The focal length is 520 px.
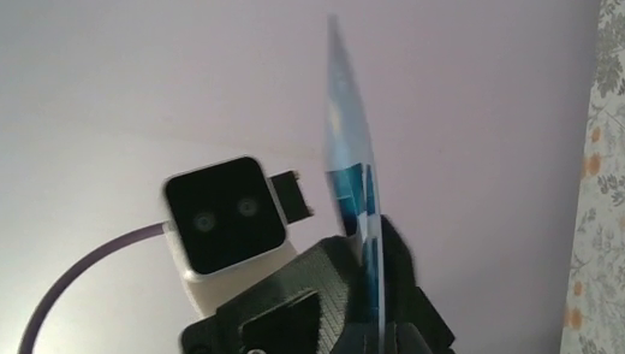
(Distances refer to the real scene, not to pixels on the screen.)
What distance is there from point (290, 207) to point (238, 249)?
0.094ft

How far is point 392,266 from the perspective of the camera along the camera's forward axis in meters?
0.126

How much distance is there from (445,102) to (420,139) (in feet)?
0.203

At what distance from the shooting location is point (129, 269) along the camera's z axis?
73.3cm

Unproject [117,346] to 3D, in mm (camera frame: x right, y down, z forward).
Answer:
(-262, 229, 741)

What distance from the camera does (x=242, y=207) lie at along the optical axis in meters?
0.216

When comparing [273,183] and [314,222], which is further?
[314,222]

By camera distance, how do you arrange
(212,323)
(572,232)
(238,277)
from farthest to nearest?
(572,232)
(238,277)
(212,323)

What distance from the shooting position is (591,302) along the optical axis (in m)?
0.604

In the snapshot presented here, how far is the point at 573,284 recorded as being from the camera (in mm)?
656

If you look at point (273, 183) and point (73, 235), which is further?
point (73, 235)

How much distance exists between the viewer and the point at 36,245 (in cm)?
73.8

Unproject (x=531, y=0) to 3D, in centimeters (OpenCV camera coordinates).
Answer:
(31.1, -25.0, 69.2)

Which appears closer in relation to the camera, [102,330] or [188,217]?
[188,217]

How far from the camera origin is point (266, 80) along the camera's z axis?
2.343ft

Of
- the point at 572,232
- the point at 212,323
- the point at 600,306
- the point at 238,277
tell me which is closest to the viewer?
the point at 212,323

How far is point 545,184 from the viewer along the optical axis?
0.706 m

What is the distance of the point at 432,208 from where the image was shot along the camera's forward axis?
2.354ft

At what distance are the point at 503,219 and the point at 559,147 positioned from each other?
5.20 inches

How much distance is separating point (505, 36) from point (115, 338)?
2.233 ft

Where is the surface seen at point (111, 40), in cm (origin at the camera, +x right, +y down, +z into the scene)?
(-26.4, -18.2, 71.7)

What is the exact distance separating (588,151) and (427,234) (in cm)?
24.7

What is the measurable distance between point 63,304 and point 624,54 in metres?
0.795
